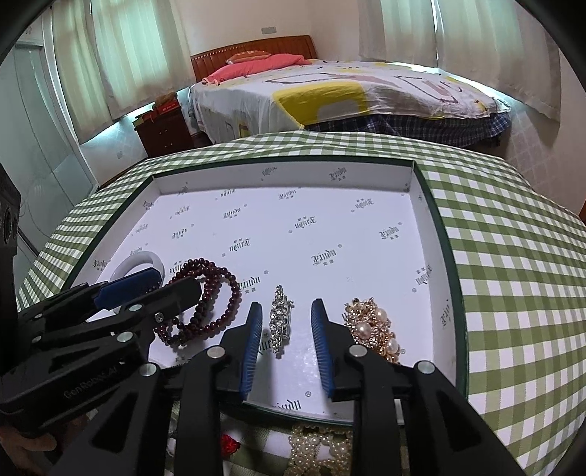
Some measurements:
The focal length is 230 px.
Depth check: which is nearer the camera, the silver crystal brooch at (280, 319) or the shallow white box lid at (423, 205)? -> the silver crystal brooch
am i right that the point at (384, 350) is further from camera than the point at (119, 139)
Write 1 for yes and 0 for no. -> 0
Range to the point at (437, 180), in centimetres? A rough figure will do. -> 22 centimetres
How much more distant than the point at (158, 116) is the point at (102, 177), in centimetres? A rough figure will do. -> 26 centimetres
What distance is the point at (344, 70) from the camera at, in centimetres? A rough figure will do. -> 75 centimetres
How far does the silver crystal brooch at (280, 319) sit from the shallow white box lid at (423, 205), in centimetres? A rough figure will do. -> 14 centimetres
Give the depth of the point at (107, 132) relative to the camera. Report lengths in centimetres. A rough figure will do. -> 157 centimetres
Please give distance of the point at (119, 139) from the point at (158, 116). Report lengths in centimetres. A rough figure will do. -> 63 centimetres
